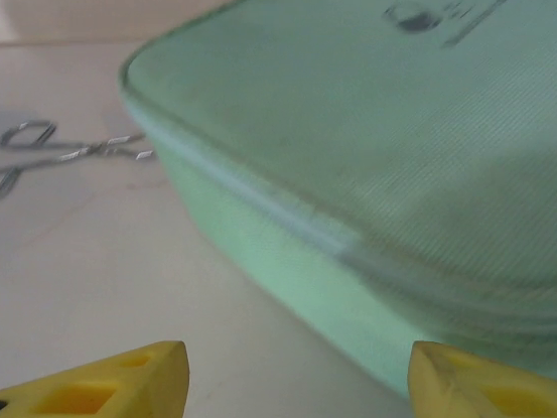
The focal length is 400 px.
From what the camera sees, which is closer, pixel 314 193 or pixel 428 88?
pixel 314 193

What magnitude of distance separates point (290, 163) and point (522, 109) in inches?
2.93

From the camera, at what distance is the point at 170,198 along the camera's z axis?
0.26 meters

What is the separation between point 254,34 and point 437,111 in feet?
0.36

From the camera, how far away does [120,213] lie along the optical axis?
262 mm

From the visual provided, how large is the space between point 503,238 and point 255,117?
93 millimetres

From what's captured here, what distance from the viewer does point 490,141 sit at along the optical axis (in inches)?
4.49

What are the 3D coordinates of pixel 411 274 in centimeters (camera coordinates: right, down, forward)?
(3.1, 1.5, 9.1)

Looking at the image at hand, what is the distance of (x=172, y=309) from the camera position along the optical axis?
0.665ft

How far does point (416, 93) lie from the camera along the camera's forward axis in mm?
138

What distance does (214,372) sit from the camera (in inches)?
6.90

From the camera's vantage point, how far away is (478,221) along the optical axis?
95mm

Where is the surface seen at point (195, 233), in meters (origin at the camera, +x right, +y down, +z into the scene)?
(-0.049, 0.014, 0.237)

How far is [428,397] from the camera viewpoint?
3.12 inches

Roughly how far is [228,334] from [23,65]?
457 mm

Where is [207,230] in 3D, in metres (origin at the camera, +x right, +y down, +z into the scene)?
(-0.038, 0.012, 0.216)

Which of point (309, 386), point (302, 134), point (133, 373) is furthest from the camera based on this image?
point (309, 386)

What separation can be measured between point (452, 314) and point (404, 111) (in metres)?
0.07

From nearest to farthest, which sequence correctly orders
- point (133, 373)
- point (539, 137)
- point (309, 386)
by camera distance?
point (133, 373) < point (539, 137) < point (309, 386)

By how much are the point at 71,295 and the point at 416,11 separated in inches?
9.22

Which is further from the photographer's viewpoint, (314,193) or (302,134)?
(302,134)

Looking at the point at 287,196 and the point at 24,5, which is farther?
the point at 24,5

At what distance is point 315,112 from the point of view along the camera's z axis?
142 millimetres
